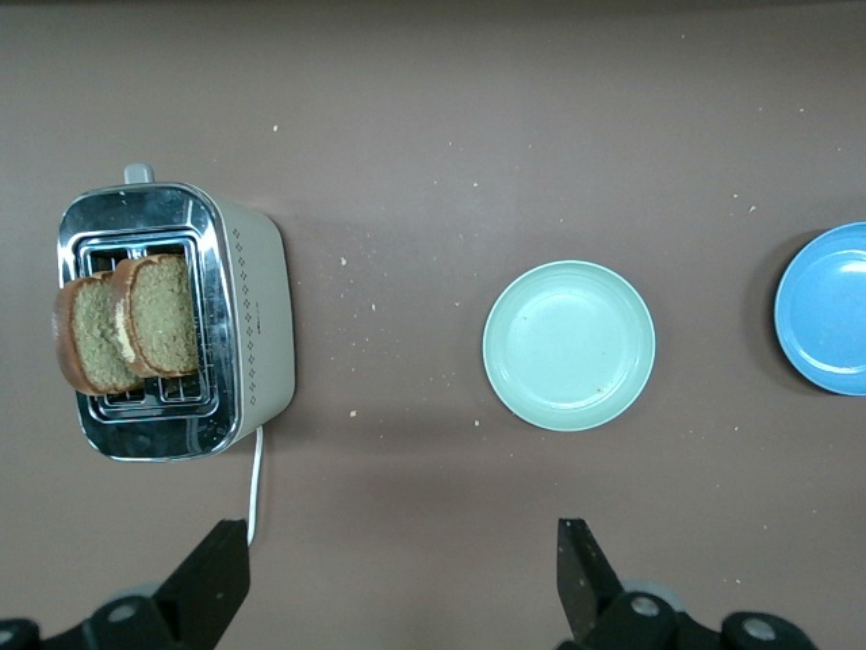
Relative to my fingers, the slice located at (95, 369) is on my left.
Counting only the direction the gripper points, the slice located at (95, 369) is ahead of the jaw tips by twenty-seven centimetres.
